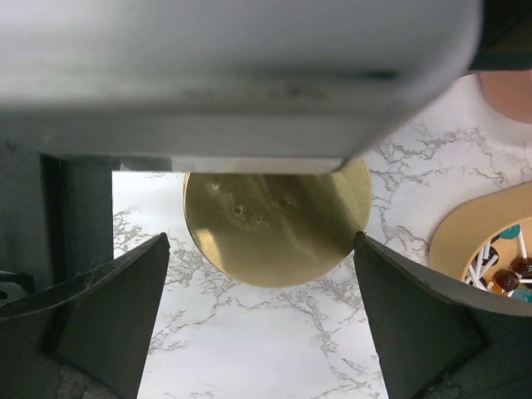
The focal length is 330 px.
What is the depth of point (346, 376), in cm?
26.7
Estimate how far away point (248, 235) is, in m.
0.142
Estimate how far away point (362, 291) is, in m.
0.138
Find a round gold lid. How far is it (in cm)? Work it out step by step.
Location: (272, 230)
Edges: (191, 234), (367, 220)
Span in pixels = sqrt((367 - 191)**2 + (234 - 220)**2) = 177 px
Actual span ~ 7.8 cm
Depth = focal length * actual span / span in pixels = 330 * 7.8 / 177 = 14.5 cm
